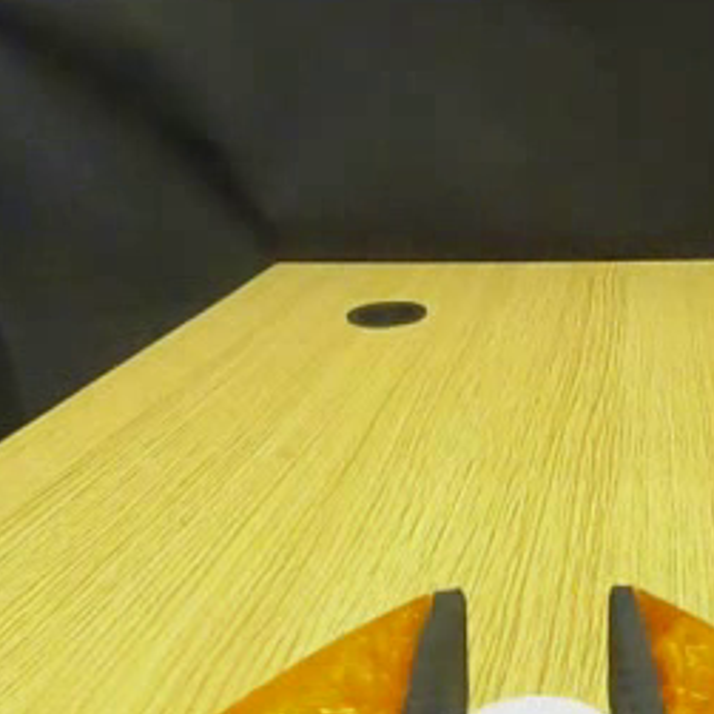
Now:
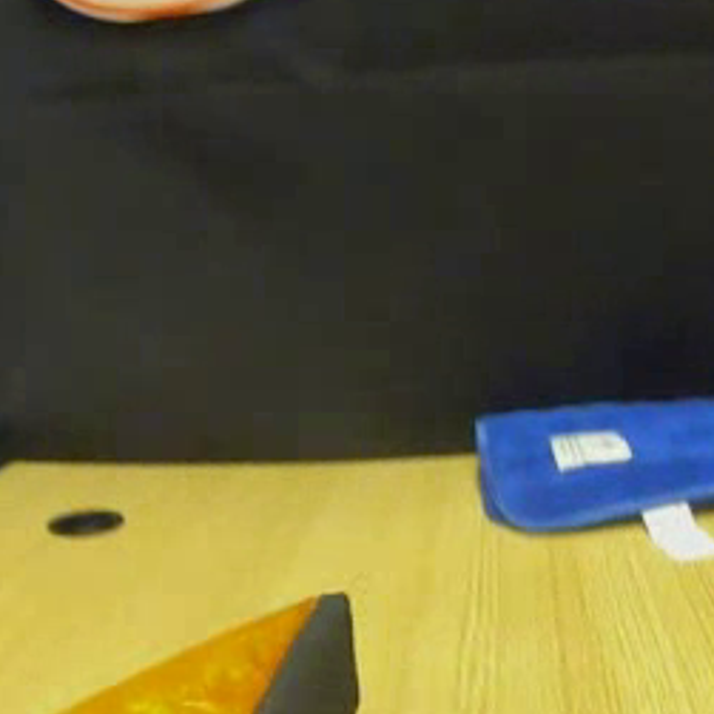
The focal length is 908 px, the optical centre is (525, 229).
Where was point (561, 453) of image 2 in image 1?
out of view
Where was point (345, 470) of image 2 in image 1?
[633, 268]
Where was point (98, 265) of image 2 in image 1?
[404, 61]
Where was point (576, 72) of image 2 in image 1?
out of view
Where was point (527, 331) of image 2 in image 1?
out of view
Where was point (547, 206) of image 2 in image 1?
out of view
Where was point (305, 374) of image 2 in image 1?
[609, 174]
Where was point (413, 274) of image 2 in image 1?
out of view
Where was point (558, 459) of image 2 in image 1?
out of view
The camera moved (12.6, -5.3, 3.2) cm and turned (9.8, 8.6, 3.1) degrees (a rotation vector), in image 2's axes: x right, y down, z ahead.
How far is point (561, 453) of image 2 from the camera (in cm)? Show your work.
In image 1: out of view, so can't triangulate
Depth by eye ≈ 62.6 cm
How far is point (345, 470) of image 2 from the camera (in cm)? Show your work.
In image 1: (633, 268)
Lens distortion: too large to triangulate
Depth by eye ≈ 68.2 cm
